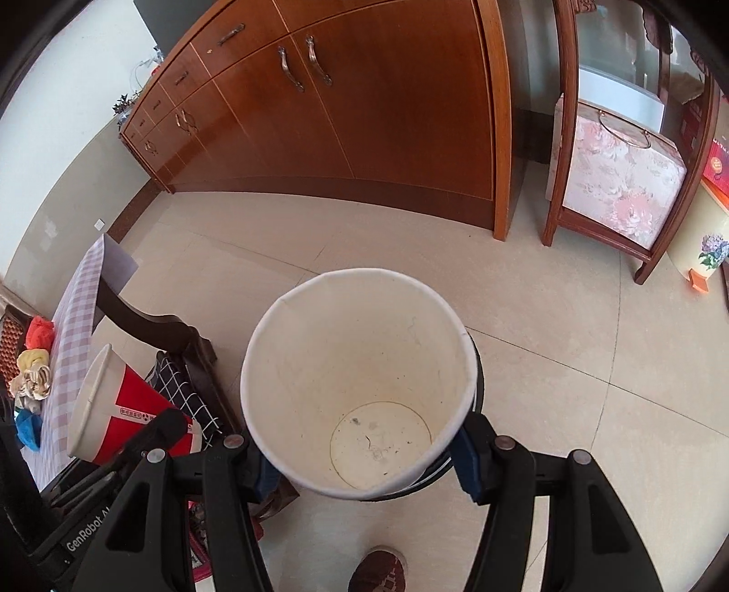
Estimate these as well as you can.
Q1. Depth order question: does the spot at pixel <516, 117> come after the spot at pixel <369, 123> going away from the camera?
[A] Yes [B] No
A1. [B] No

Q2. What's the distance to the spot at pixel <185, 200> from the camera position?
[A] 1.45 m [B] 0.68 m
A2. [A] 1.45 m

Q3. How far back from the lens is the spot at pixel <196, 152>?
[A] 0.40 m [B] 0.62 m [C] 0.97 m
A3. [C] 0.97 m

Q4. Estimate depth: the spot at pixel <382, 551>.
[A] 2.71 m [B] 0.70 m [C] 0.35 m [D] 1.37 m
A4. [C] 0.35 m

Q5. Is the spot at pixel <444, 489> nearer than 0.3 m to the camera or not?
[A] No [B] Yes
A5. [A] No

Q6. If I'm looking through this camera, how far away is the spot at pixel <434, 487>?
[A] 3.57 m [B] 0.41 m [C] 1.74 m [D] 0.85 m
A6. [B] 0.41 m

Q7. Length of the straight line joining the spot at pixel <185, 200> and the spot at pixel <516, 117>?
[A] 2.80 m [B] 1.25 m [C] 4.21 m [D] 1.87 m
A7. [D] 1.87 m

